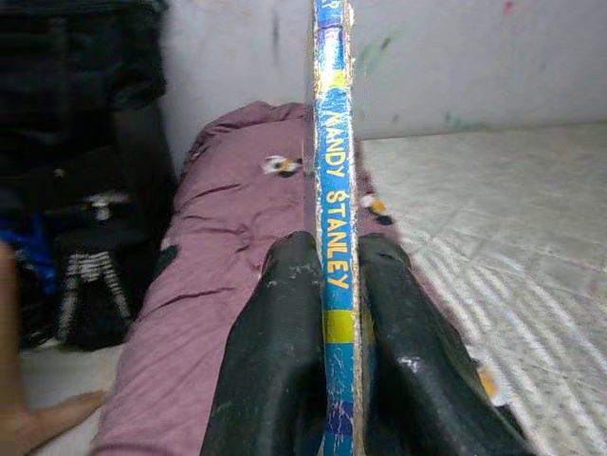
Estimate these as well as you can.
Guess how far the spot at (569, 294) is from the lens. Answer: Around 0.622 m.
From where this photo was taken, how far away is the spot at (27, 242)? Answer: Around 1.040 m.
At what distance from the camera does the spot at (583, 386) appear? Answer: Around 0.483 m.
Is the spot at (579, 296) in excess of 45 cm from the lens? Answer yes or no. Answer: Yes.
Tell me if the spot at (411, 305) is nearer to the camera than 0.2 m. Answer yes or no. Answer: Yes.
